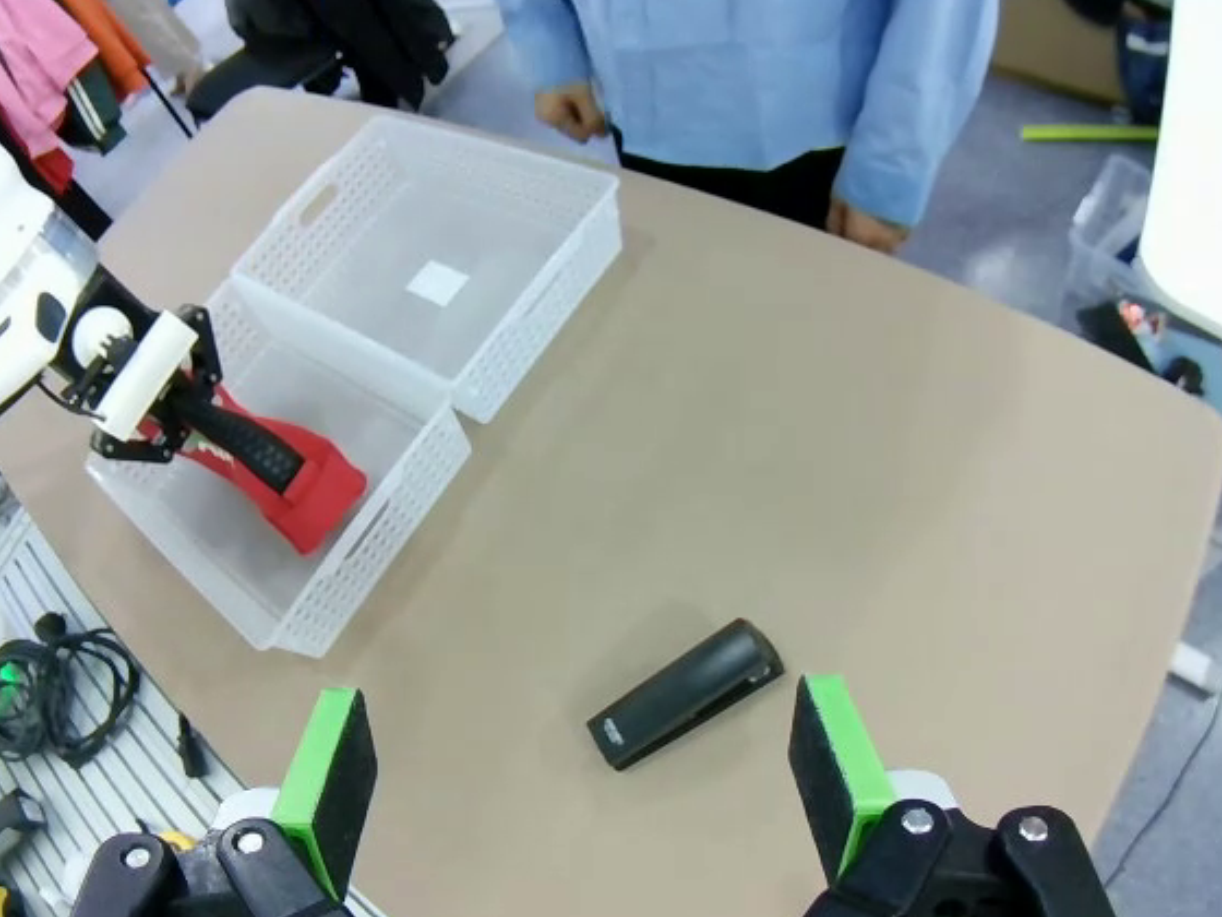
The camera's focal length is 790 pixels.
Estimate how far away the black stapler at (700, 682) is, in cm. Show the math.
Physical size ~ 11.5 cm
Edge pixels: (598, 746), (769, 641)
Size in pixels = sqrt((769 - 598)**2 + (746 - 641)**2) = 201 px
Depth = focal length * physical size / size in pixels = 790 * 11.5 / 201 = 45.2 cm
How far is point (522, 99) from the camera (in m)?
2.247
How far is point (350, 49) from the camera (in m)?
2.026
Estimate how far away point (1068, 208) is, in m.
1.601
